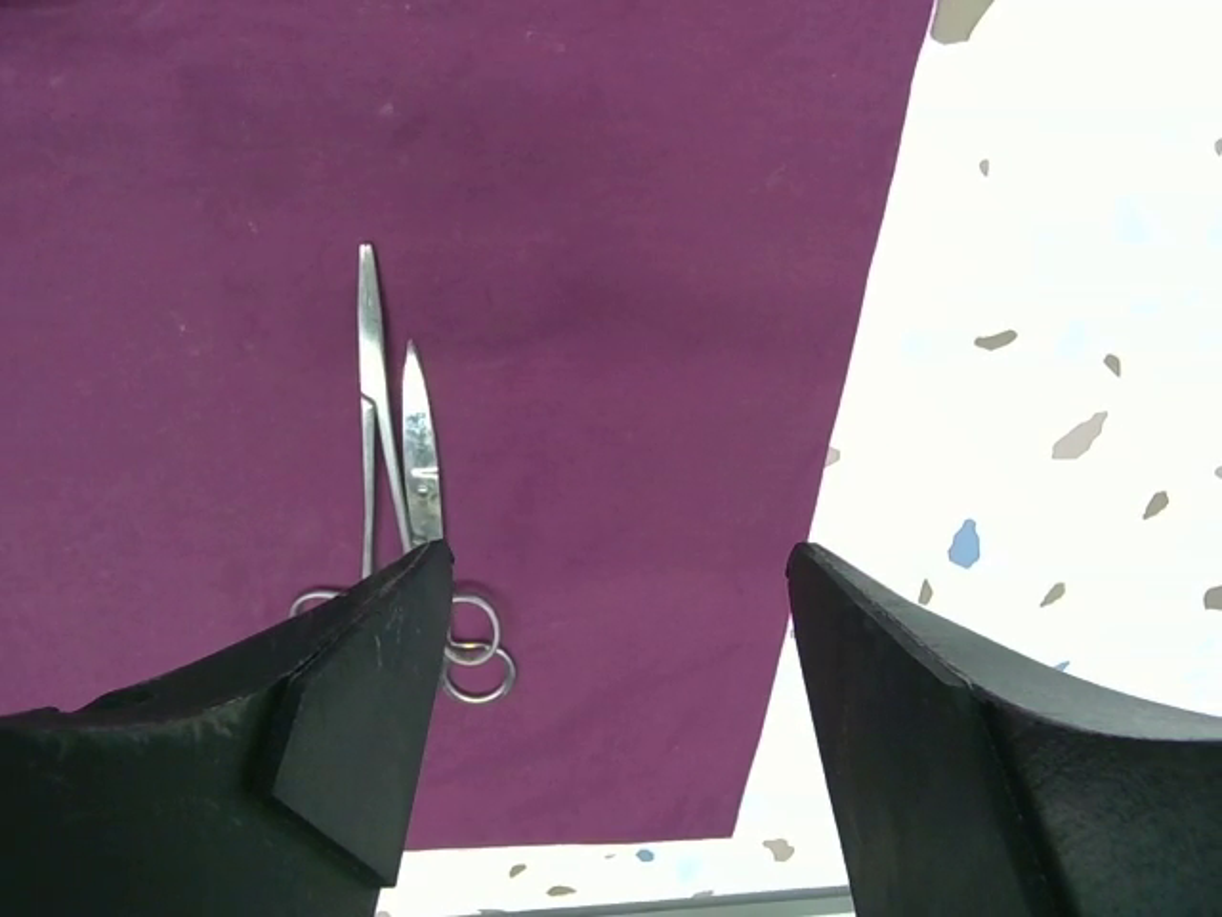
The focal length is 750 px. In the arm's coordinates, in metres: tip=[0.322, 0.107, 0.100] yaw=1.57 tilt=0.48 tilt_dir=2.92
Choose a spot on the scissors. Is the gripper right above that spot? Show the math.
Scissors: at (413, 482)
Going straight down, the gripper lands at: (588, 414)
Offset right in the picture: about -0.054 m
Offset up in the picture: about -0.020 m
Picture right, in the arm's axes = (cos(yaw), sin(yaw)) = (cos(1.57), sin(1.57)) = (0.001, 1.000)
Picture up, in the arm's axes = (-sin(yaw), cos(yaw)) = (-1.000, 0.001)
Move = offset right * picture right + offset up * picture up = -0.054 * (0.001, 1.000) + (-0.020) * (-1.000, 0.001) = (0.020, -0.054) m
Goal = tip + move = (0.322, 0.107) + (0.020, -0.054) = (0.342, 0.053) m
Length of the move = sqrt(0.020^2 + (-0.054)^2) = 0.058 m
Lined up (within 0.02 m)? 0.058 >= 0.02, so no
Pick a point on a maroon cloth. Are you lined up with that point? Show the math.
Maroon cloth: at (617, 199)
Going straight down, the gripper lands at: (588, 414)
Offset right in the picture: about 0.009 m
Offset up in the picture: about 0.062 m
Picture right, in the arm's axes = (cos(yaw), sin(yaw)) = (cos(1.57), sin(1.57)) = (0.001, 1.000)
Picture up, in the arm's axes = (-sin(yaw), cos(yaw)) = (-1.000, 0.001)
Move = offset right * picture right + offset up * picture up = 0.009 * (0.001, 1.000) + 0.062 * (-1.000, 0.001) = (-0.062, 0.009) m
Goal = tip + move = (0.322, 0.107) + (-0.062, 0.009) = (0.260, 0.116) m
Length of the move = sqrt((-0.062)^2 + 0.009^2) = 0.063 m
Lined up (within 0.02 m)? 0.063 >= 0.02, so no
